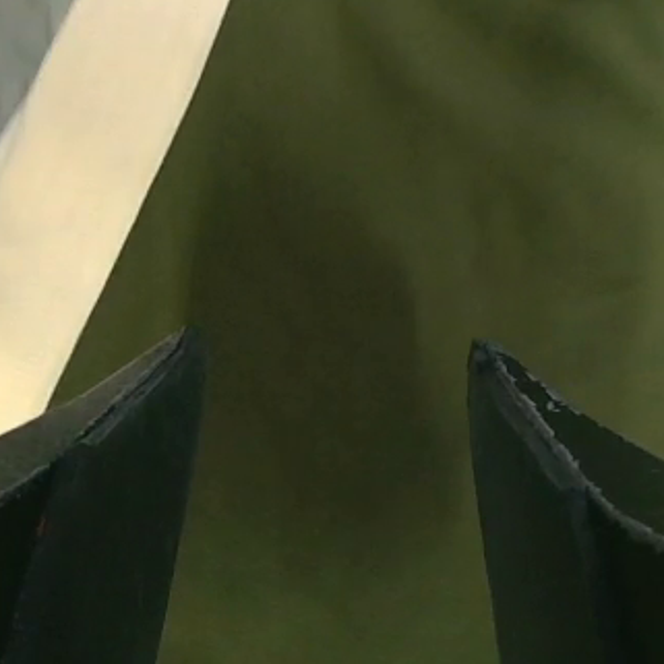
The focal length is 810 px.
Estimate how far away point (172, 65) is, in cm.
20.0
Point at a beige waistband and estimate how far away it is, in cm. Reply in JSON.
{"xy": [102, 110], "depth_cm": 19.9}
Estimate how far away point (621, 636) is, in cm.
6.1
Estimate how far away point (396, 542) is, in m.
0.191
